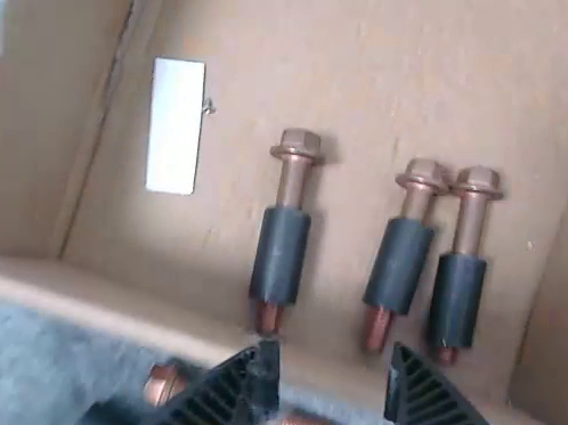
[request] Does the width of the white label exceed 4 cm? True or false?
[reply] false
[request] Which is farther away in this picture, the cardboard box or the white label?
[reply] white label
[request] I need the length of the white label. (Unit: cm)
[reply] 5.0
